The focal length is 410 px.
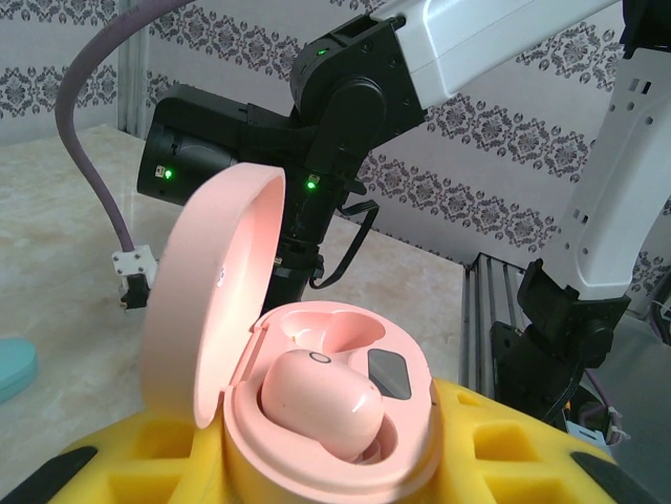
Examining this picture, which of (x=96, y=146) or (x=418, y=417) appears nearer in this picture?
(x=418, y=417)

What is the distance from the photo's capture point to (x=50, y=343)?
0.345m

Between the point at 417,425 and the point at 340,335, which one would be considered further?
the point at 340,335

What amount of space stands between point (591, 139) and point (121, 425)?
0.723m

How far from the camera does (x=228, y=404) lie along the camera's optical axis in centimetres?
7.1

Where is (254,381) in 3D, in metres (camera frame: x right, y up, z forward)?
(-0.014, -0.023, 0.076)

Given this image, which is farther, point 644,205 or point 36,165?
point 36,165

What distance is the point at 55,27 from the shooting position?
62.8cm

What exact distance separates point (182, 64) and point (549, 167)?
0.667m

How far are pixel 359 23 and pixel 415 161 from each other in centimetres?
47.8

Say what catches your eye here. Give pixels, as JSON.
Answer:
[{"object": "open pink case", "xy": [215, 305]}]

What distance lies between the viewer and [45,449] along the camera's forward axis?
10.85 inches

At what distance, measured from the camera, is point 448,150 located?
682 millimetres

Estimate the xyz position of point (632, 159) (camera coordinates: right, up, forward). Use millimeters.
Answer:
(225, 71, 301)

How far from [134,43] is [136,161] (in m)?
0.248

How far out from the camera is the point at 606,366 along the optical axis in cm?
53.8

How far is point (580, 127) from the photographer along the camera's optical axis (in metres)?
0.612

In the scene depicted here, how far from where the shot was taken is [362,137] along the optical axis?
0.763 ft
